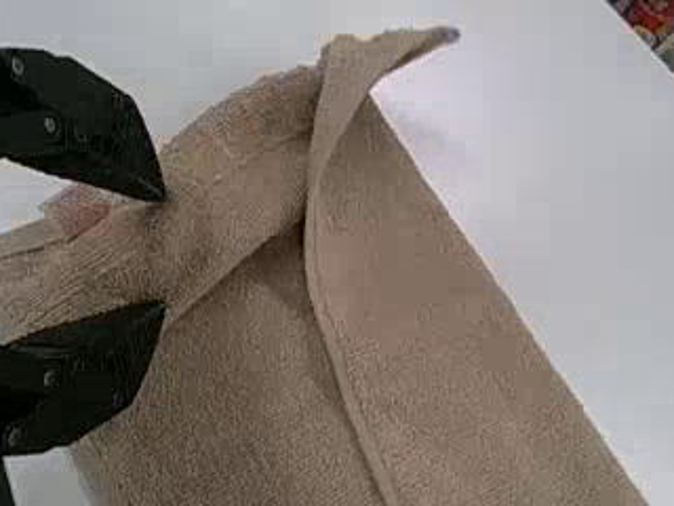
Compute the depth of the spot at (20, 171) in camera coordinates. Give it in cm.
About 21.7 centimeters from the camera.
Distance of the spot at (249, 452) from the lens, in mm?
Around 196 millimeters.
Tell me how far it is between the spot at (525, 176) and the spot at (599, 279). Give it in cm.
~8.4 centimeters
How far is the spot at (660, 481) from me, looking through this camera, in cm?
That's 25.0 centimeters.
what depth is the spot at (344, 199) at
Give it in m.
I'd estimate 0.255 meters.
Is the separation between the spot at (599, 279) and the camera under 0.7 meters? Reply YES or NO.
YES
